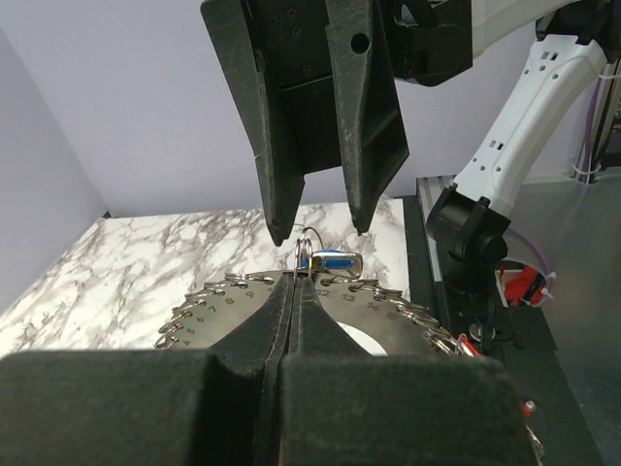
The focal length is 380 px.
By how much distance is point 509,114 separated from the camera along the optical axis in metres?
0.428

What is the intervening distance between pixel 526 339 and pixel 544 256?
157 millimetres

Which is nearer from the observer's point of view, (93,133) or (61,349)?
(61,349)

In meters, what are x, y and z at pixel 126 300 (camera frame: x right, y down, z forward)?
(-0.319, 0.107, 0.646)

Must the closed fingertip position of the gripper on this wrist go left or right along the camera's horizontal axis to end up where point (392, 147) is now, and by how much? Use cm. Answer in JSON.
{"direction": "right", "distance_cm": 4.8}

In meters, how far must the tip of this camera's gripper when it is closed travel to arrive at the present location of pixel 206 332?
0.048

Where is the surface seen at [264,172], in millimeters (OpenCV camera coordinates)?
(-21, -28, 164)

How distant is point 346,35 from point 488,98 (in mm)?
612

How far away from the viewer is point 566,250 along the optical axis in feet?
1.846

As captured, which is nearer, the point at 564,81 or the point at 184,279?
the point at 564,81

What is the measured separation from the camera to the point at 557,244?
1.893ft

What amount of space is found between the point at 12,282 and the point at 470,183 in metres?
0.802

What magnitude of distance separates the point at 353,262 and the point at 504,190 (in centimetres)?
34.7

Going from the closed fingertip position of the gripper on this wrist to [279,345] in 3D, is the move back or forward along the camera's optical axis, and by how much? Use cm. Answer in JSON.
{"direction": "back", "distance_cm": 6.7}

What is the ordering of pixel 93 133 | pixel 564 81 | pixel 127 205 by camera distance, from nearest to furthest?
pixel 564 81
pixel 93 133
pixel 127 205

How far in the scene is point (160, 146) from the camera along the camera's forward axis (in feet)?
2.670

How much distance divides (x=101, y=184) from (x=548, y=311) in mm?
937

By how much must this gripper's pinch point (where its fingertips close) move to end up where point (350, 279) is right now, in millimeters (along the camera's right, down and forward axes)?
(21, -2, 0)

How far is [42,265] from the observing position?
2.497 feet

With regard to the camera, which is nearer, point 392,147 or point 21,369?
point 21,369

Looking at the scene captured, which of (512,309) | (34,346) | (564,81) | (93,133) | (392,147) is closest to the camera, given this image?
(392,147)

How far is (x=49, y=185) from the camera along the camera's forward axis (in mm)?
785

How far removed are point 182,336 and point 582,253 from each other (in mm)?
595

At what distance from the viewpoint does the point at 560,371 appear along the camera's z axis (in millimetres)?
419

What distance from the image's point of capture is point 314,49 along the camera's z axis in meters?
0.188

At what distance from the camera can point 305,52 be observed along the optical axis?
0.619 ft

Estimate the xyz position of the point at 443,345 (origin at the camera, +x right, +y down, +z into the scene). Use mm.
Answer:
(52, 43, 150)
